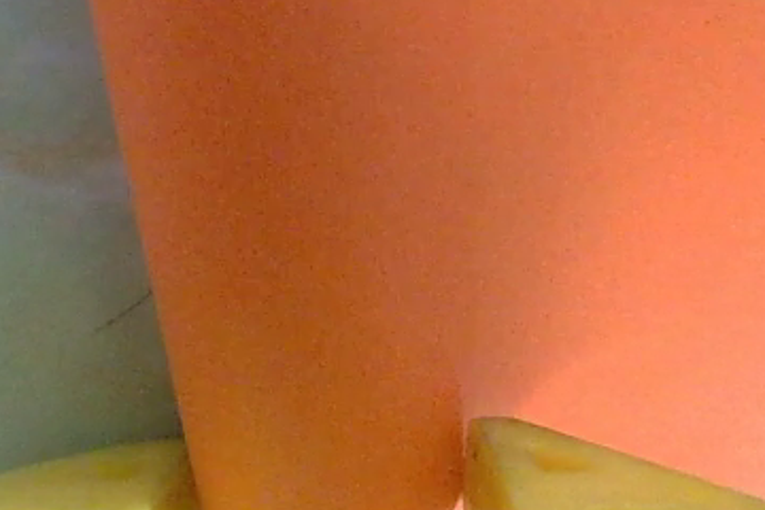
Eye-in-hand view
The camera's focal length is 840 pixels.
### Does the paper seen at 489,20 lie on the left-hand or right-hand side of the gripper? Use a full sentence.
To bring the tool in line with the paper seen at 489,20, nudge it right.

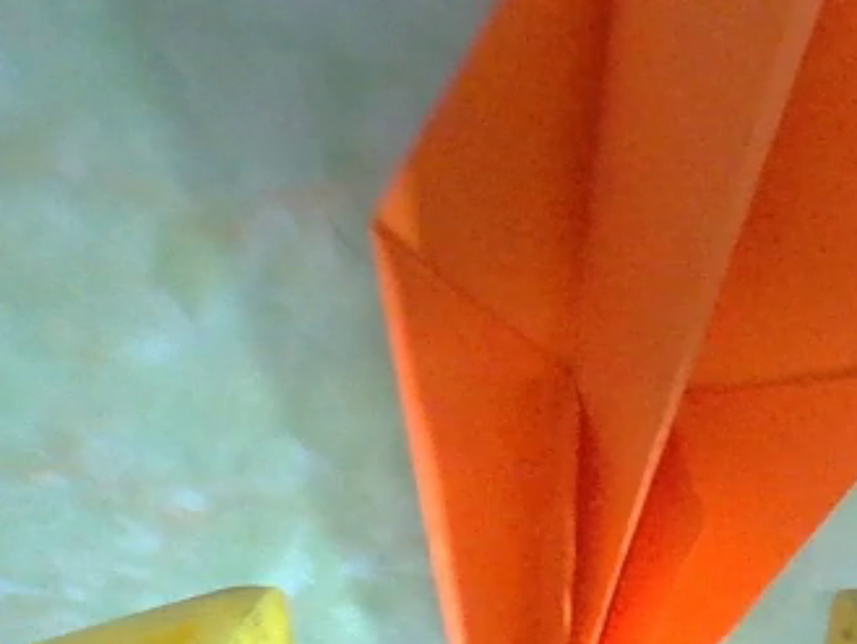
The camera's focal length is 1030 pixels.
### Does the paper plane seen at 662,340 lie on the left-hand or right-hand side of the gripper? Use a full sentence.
To bring the tool in line with the paper plane seen at 662,340, nudge it right.

